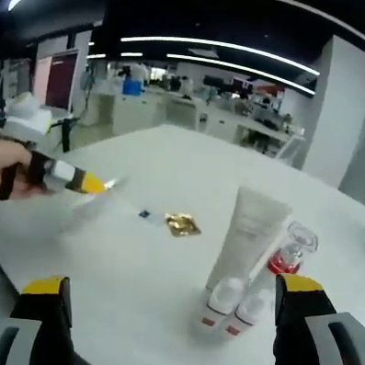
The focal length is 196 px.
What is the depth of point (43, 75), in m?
0.567
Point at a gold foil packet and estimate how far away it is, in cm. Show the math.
Pixel: (181, 223)
Opposite edges: (167, 225), (197, 225)
Size in pixels = 197 - 167 = 30 px
Real size ≈ 6.4 cm
Depth = focal length * real size / size in pixels = 196 * 6.4 / 30 = 41.8 cm
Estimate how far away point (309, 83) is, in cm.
321.0
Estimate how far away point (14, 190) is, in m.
0.212
